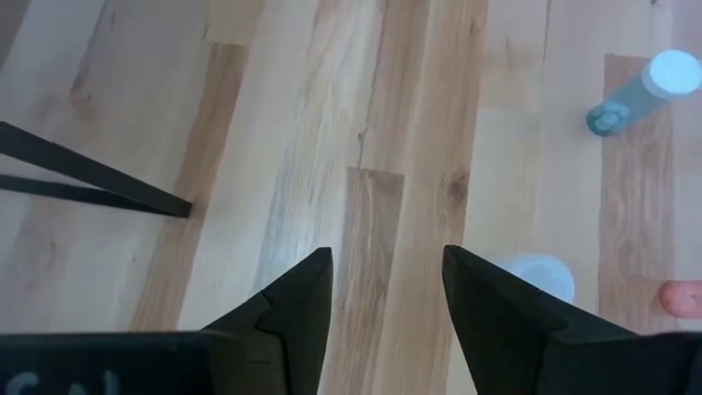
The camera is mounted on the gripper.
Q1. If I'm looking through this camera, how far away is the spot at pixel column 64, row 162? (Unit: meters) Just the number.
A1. 0.146

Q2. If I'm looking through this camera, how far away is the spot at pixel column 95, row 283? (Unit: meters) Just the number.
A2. 0.239

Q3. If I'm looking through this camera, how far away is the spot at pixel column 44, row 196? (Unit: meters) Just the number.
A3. 0.254

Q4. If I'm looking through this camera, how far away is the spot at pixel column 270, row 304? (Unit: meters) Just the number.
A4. 0.069

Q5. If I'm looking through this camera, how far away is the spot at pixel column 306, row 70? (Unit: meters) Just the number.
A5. 0.267

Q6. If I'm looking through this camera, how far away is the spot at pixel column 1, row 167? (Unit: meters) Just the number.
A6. 0.261

